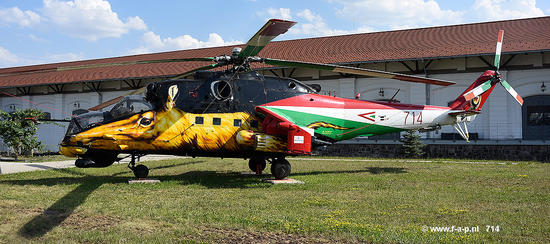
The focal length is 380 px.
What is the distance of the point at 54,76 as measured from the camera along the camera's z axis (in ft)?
104

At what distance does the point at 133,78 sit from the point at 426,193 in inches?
956

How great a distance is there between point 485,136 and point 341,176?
1341 cm

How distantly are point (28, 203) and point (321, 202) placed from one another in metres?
6.31

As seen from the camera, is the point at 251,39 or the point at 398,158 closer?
the point at 251,39

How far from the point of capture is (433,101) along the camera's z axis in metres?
23.0

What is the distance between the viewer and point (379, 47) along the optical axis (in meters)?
25.4

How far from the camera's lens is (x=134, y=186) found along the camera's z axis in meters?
10.5

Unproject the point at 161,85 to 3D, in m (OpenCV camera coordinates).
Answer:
(-3.36, -1.08, 11.09)

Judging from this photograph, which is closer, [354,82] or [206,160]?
[206,160]

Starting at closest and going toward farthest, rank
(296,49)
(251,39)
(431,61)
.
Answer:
(251,39)
(431,61)
(296,49)

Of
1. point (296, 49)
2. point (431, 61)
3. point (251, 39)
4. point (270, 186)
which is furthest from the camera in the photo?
point (296, 49)

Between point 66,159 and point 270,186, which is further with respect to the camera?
point 66,159

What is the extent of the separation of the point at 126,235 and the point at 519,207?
296 inches

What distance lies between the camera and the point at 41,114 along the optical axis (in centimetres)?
2266

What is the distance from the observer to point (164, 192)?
9438 millimetres

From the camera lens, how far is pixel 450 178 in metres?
12.1

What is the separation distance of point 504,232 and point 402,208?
1987 millimetres

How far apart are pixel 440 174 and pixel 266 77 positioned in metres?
6.98

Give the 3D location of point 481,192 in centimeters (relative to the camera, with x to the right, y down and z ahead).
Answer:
(521, 177, 950)

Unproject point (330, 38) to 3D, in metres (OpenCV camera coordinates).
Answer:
(4.32, -6.52, 29.36)

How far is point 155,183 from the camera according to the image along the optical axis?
10.9 meters

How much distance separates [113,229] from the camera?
6090 mm
